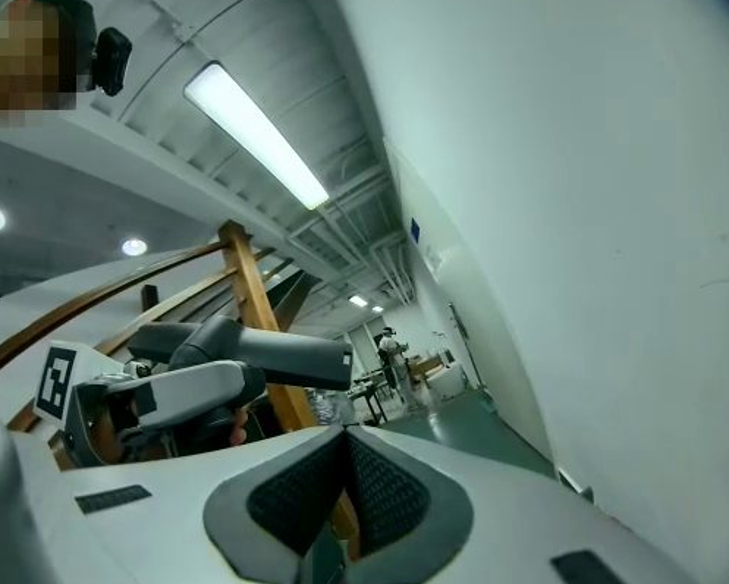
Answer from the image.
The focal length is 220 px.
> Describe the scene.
This is a tilted view of an indoor workspace with white walls, a green floor and a pale ceiling with lit lamps. A wooden railing stands on the left, behind a grey and white device with a black-and-white square marker on it. In the background, a person wearing something dark over the eyes stands near tables and boxes.
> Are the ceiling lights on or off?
They are on.
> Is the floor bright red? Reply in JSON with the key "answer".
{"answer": "no"}
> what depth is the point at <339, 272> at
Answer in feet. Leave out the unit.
11.2
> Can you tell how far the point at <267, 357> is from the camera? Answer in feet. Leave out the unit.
0.6
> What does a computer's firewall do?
Filters network traffic
